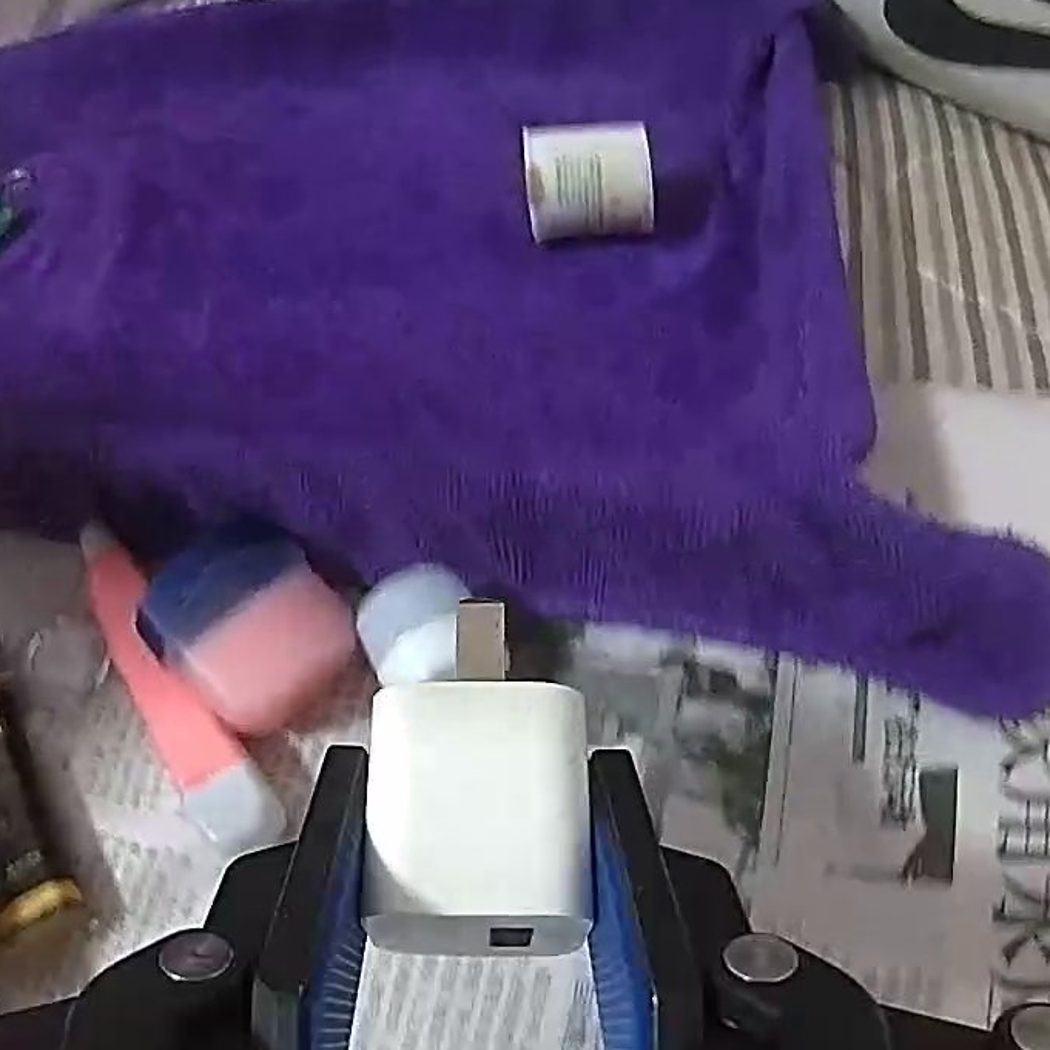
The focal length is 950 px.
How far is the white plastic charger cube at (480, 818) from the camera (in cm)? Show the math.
True size ≈ 2.5 cm
Opposite edges: (366, 818), (588, 818)
Apparent size = 588 - 366 = 222 px
Distance = focal length · true size / apparent size = 950 · 2.5 / 222 = 10.7 cm
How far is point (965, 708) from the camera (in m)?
0.158
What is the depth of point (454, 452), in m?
0.166
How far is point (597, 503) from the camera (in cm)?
15.8
